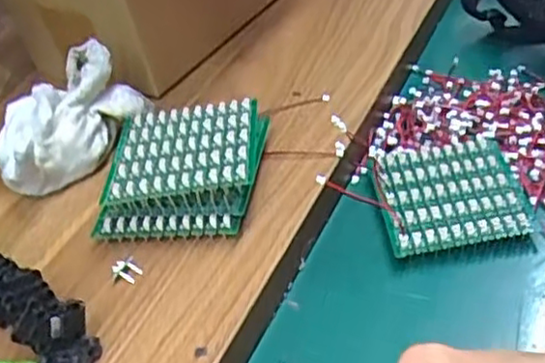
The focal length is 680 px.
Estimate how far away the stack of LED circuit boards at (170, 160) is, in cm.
39.1
